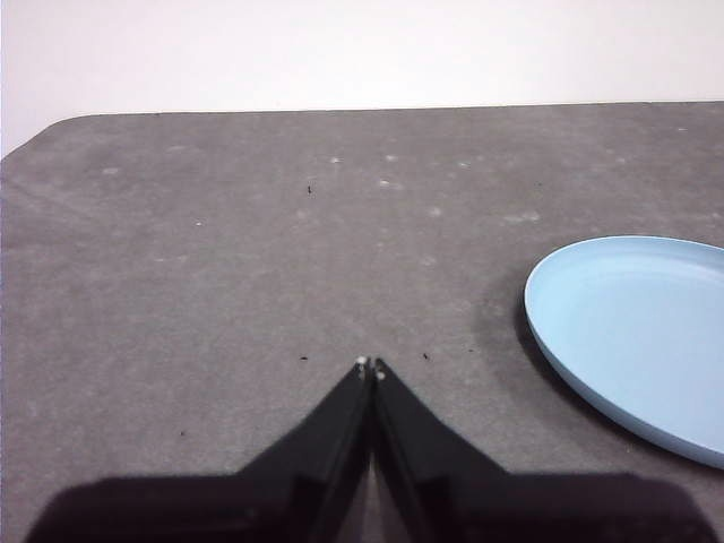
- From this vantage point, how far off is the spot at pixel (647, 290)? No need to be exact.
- about 36 centimeters
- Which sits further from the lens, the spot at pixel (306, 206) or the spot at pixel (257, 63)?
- the spot at pixel (257, 63)
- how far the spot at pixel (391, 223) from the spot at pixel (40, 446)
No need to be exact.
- about 30 centimeters
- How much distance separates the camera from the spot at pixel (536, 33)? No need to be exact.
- about 72 centimeters
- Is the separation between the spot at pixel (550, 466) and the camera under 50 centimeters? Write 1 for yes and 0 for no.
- 1
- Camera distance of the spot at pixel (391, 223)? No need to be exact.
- about 46 centimeters
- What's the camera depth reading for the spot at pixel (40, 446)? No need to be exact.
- about 25 centimeters
